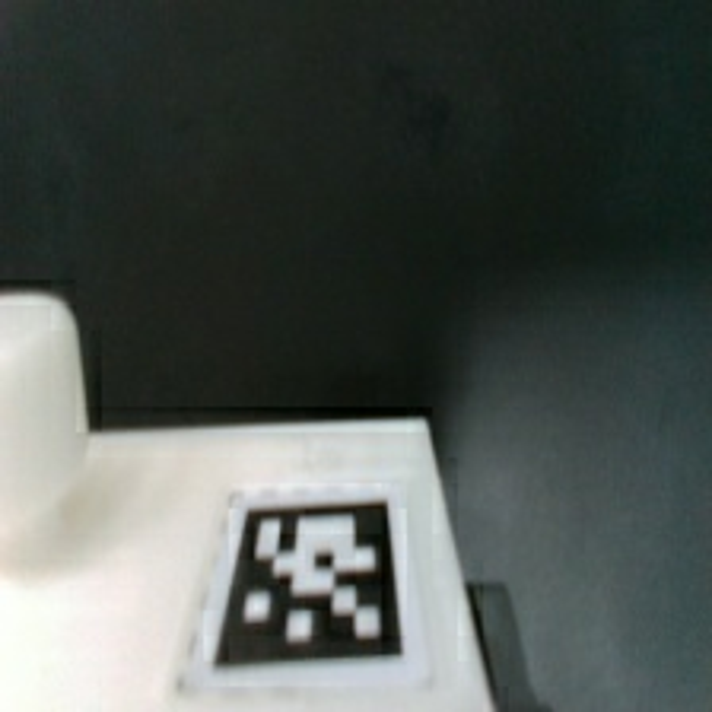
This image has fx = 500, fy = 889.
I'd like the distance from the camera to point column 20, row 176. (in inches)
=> 3.5 in
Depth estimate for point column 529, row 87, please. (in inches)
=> 3.4 in
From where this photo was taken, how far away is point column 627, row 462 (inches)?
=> 3.9 in
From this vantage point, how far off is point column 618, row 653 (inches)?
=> 4.2 in
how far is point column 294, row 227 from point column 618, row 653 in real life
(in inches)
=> 3.3 in
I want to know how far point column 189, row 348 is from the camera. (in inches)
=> 3.7 in
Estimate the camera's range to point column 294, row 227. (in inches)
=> 3.5 in
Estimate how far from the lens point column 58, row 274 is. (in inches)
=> 3.6 in
